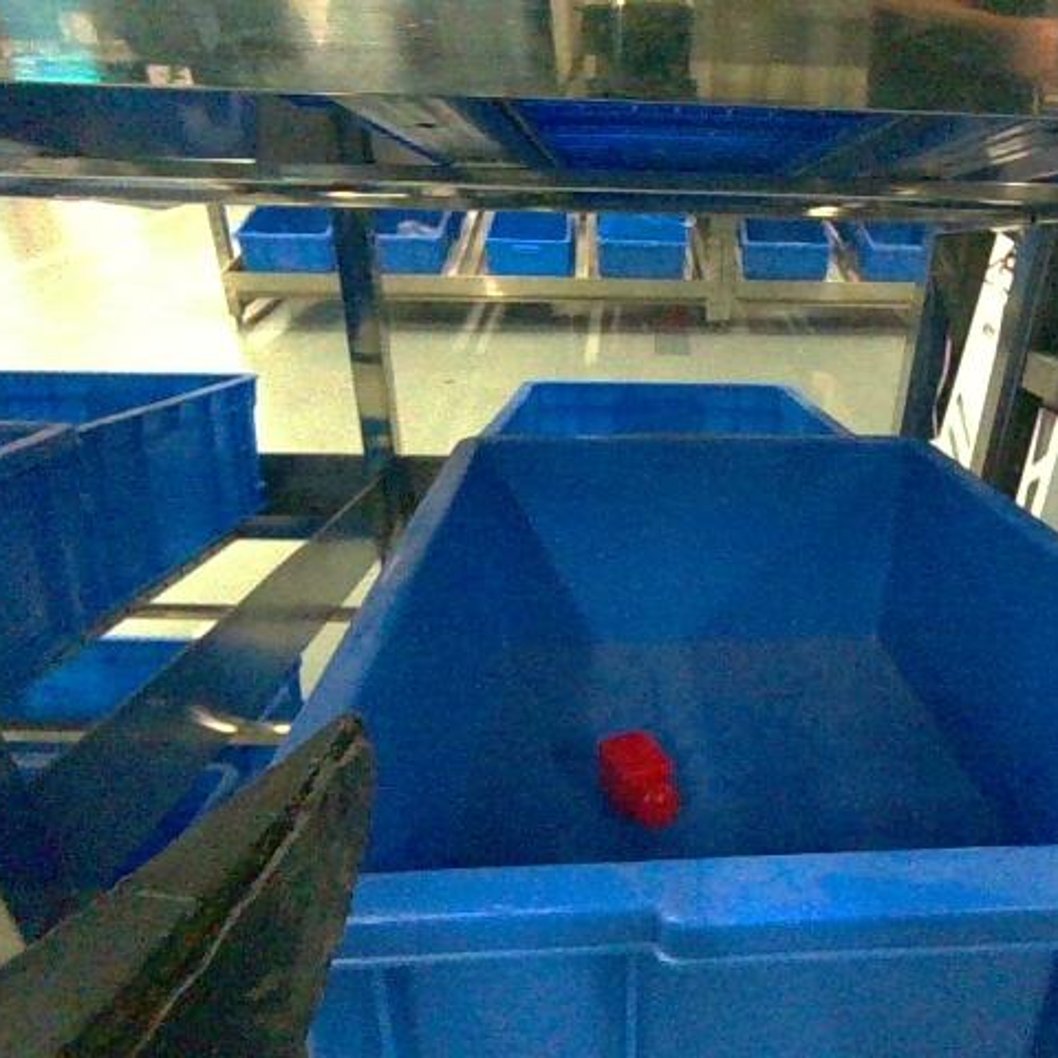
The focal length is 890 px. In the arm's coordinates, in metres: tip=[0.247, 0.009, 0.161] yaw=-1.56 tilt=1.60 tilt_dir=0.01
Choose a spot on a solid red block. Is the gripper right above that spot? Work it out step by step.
Solid red block: pixel (635, 770)
Going straight down, the gripper lands: below the picture
Error right in the picture ~ -0.019 m
Error up in the picture ~ 0.302 m
Picture right, in the arm's axes = (cos(yaw), sin(yaw)) = (cos(-1.56), sin(-1.56)) = (0.011, -1.000)
Picture up, in the arm's axes = (-sin(yaw), cos(yaw)) = (1.000, 0.011)
Move = error right * picture right + error up * picture up = -0.019 * (0.011, -1.000) + 0.302 * (1.000, 0.011) = (0.302, 0.022) m
Target = tip + move = (0.247, 0.009) + (0.302, 0.022) = (0.549, 0.031) m
Length of the move = sqrt(0.302**2 + 0.022**2) = 0.303 m
Lined up (within 0.02 m)? 0.303 >= 0.02, so no
